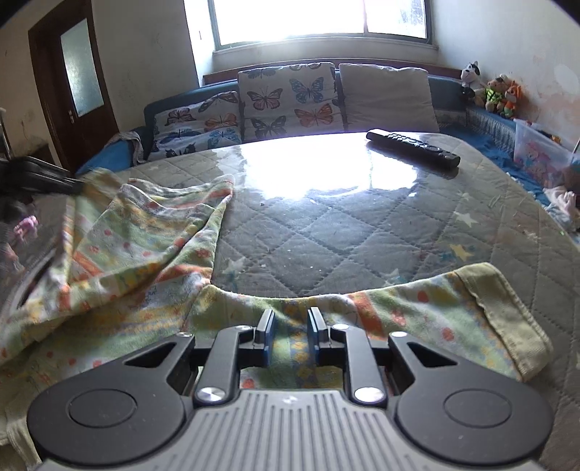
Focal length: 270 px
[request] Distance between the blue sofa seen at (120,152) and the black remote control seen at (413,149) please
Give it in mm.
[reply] 1622 mm
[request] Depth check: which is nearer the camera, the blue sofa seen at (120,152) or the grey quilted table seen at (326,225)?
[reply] the grey quilted table
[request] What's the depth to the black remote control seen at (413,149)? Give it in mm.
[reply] 362 mm
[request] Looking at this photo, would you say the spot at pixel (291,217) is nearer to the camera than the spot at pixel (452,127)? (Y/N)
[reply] Y
